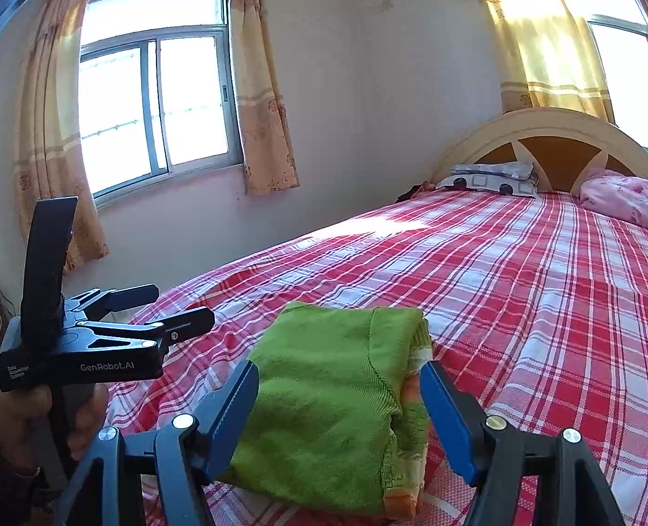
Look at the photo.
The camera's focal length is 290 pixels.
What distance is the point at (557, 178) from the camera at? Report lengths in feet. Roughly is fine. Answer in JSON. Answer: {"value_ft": 4}
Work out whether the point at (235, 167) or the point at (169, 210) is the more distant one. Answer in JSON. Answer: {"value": "point at (235, 167)"}
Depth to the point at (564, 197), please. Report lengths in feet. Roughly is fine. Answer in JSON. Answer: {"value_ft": 4}
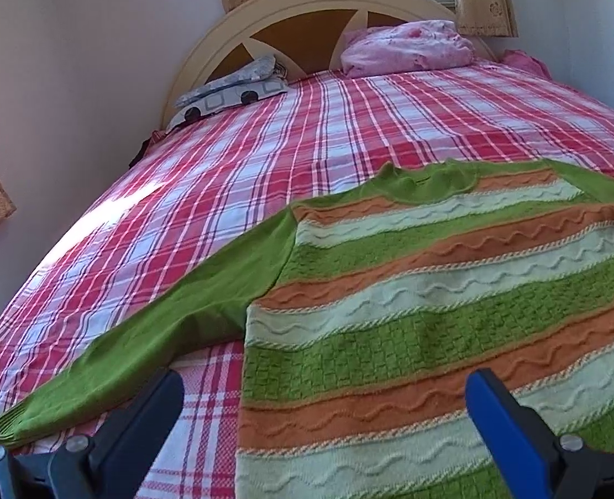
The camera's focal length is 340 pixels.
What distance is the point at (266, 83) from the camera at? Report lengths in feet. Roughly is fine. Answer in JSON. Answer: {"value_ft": 5}
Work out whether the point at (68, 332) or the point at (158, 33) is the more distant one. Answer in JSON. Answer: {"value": "point at (158, 33)"}
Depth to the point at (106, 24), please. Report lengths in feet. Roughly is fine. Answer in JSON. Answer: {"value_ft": 5}
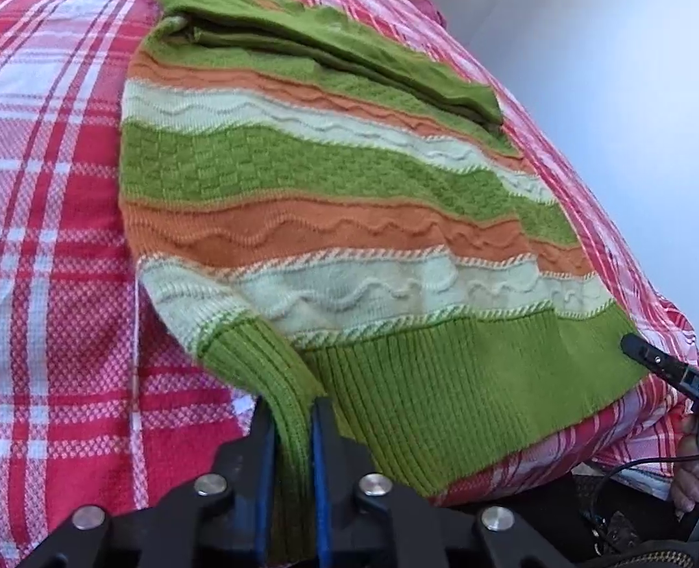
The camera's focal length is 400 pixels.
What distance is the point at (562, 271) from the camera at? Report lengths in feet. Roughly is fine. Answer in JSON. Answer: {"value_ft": 1}
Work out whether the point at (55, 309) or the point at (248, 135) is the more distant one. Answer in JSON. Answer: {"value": "point at (248, 135)"}
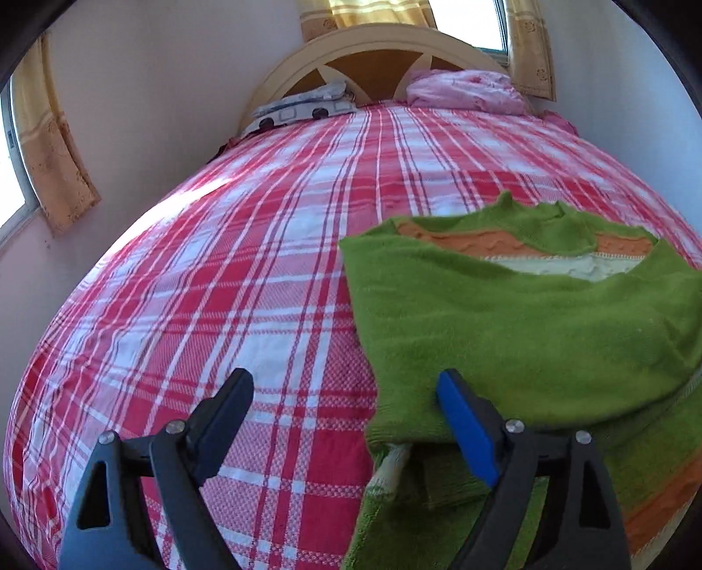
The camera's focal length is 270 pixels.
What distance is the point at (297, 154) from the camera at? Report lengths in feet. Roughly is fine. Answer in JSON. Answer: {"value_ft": 2}
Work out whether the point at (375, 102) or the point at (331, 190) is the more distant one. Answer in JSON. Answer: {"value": "point at (375, 102)"}
